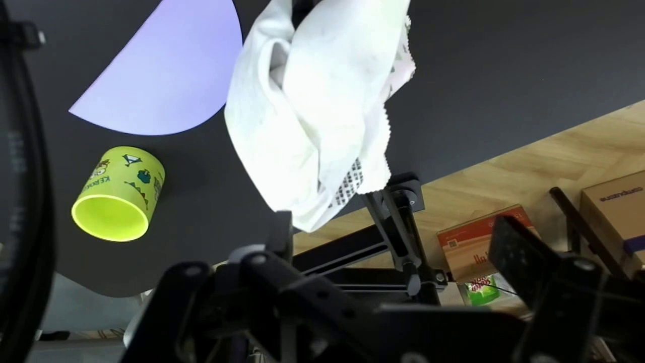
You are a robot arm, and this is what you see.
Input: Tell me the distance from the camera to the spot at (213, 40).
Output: Its depth is about 413 mm.
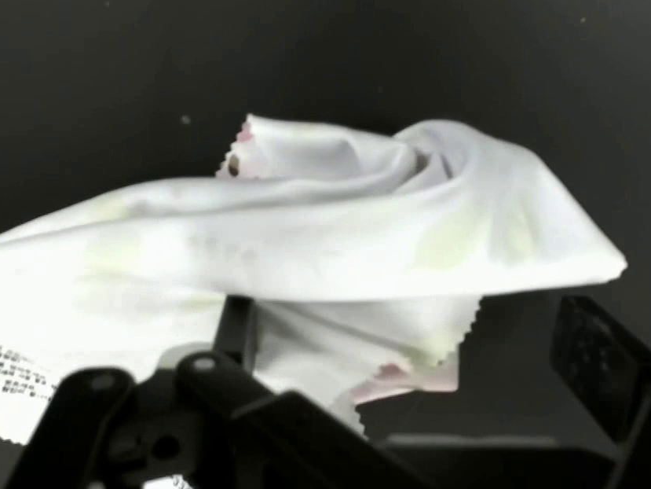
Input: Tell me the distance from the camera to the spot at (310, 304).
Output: Its depth is about 155 mm.
